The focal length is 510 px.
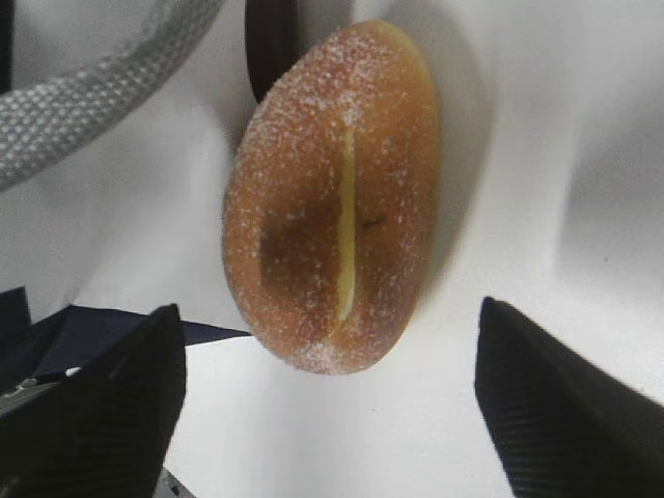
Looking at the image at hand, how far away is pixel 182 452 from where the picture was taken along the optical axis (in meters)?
0.36

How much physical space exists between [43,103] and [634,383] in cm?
16.9

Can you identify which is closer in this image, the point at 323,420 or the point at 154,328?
the point at 154,328

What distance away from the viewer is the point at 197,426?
336 mm

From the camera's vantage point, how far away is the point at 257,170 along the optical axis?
0.477 feet

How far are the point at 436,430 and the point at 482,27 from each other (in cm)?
15.0

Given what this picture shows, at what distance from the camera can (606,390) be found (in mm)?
81

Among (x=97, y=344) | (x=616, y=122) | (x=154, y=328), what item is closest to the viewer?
(x=154, y=328)

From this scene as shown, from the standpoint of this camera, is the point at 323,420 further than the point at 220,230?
Yes

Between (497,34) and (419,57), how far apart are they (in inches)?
1.04

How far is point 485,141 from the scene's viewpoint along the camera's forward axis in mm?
167

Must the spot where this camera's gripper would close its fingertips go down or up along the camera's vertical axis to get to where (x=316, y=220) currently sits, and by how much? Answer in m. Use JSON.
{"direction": "up", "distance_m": 0.028}

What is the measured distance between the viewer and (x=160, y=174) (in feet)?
0.53

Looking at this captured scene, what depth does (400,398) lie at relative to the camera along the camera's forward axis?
0.701 ft

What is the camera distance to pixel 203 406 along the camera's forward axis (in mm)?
325

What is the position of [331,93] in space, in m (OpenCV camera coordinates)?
(-0.001, -0.038, 0.144)

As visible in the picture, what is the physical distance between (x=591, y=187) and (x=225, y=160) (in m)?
0.11

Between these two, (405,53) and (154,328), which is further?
(405,53)

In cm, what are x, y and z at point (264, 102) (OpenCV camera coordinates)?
(-2.1, -3.8, 15.1)

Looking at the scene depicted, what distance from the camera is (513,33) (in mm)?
155

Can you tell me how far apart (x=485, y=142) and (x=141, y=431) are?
5.09 inches

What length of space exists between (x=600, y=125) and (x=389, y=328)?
0.08m

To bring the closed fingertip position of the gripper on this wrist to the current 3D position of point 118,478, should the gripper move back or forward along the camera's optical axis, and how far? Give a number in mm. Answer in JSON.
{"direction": "back", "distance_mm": 35}

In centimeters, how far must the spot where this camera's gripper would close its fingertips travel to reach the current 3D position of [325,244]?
3.0

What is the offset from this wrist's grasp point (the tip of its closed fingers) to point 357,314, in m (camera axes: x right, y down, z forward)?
(0.008, 0.000, 0.028)

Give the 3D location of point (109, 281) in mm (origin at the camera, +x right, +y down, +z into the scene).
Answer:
(-78, 18, 177)

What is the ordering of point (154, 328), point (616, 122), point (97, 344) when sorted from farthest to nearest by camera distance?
point (97, 344)
point (616, 122)
point (154, 328)
